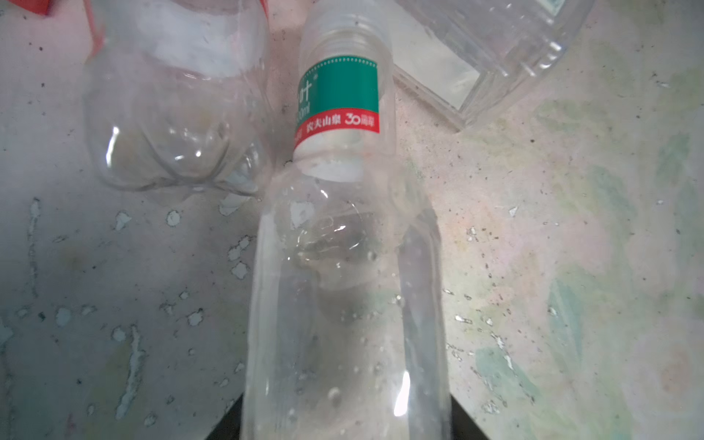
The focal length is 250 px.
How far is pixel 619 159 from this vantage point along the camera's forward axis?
16.7 cm

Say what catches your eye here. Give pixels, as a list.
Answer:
- clear bottle [343,267]

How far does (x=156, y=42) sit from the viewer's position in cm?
8.4

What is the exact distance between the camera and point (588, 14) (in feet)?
0.550

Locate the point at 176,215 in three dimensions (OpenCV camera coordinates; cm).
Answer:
(-8.5, -1.2, 12.7)

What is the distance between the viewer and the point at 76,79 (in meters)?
0.123

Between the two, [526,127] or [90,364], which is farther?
[526,127]

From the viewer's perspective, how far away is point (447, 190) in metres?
0.148

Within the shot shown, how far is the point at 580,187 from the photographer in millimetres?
161

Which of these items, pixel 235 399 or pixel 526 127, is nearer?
pixel 235 399

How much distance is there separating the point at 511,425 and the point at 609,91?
8.45 inches

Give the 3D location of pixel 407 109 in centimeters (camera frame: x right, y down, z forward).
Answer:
(3.9, -7.2, 14.7)

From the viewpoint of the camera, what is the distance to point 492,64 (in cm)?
10.5

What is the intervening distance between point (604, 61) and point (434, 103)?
0.129m

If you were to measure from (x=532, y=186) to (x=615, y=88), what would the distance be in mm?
93

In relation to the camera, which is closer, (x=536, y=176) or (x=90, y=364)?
(x=90, y=364)

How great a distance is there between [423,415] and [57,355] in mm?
166

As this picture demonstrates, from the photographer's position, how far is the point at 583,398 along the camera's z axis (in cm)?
15.5
